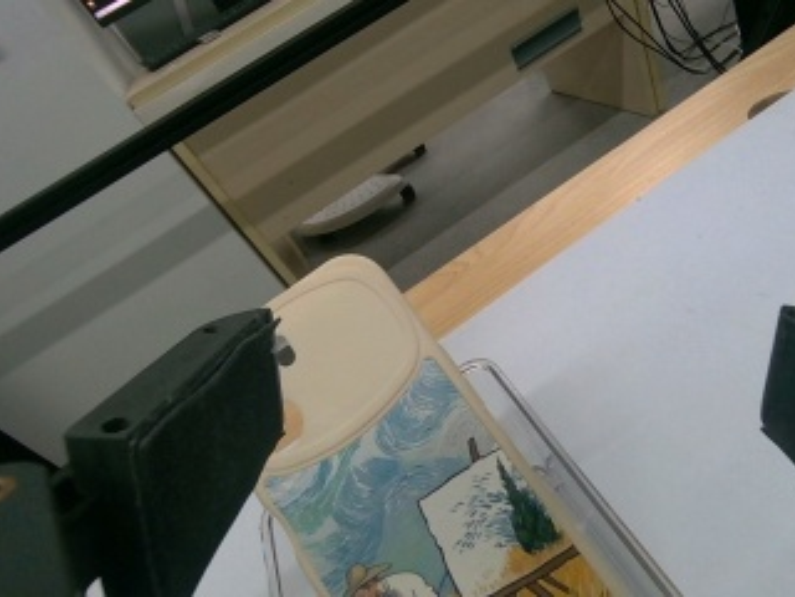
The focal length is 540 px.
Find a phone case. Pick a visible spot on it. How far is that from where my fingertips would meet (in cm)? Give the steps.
Where the fingertips would meet: pixel (509, 333), depth ≈ 11.4 cm
Phone case: pixel (408, 501), depth ≈ 18.0 cm
Ahead = object depth − fingertip depth = 18.0 − 11.4 = 6.6 cm
Right of the fingertips ≈ -2.8 cm
Down from the fingertips ≈ 6.0 cm
Distance = √(ahead² + right² + down²) = √(6.6² + (-2.8)² + 6.0²) = 9.3 cm
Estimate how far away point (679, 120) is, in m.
0.440
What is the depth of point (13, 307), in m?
1.112
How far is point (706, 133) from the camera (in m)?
0.412
